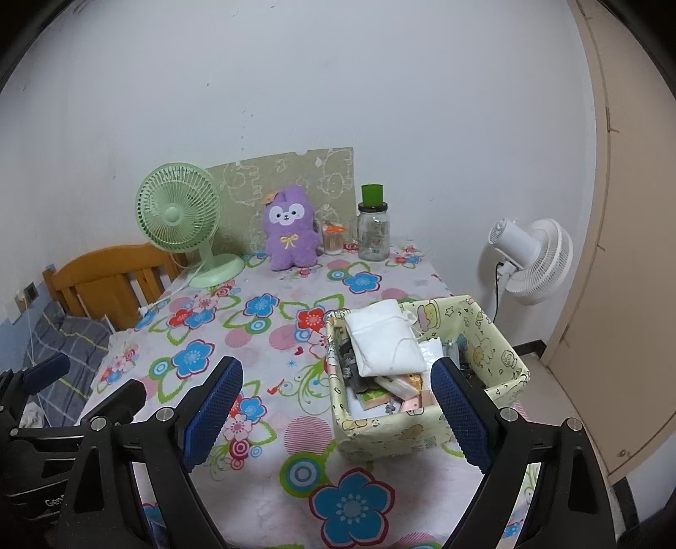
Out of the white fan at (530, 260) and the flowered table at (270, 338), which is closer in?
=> the flowered table
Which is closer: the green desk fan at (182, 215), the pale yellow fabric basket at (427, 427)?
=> the pale yellow fabric basket
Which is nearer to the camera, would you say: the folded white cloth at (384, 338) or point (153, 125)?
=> the folded white cloth at (384, 338)
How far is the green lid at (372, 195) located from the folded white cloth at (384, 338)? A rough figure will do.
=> about 417 mm
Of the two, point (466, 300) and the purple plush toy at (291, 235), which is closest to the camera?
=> point (466, 300)
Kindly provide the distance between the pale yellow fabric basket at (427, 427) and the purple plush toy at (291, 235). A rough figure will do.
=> about 531 mm
